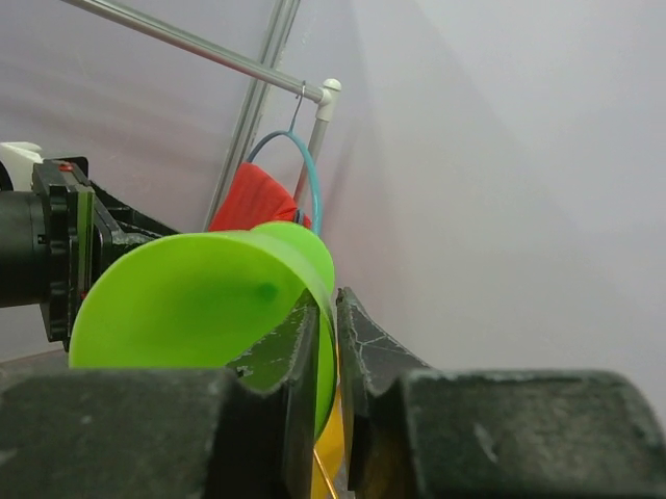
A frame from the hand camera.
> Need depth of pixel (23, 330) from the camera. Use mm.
682 millimetres from the camera.
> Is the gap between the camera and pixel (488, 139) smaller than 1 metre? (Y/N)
Y
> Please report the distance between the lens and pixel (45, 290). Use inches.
That's 7.4 inches.
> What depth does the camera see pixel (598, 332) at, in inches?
Around 21.1 inches.
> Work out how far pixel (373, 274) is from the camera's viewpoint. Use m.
The depth is 0.715 metres.
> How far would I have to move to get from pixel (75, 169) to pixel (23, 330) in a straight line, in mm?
Estimated: 626 millimetres.
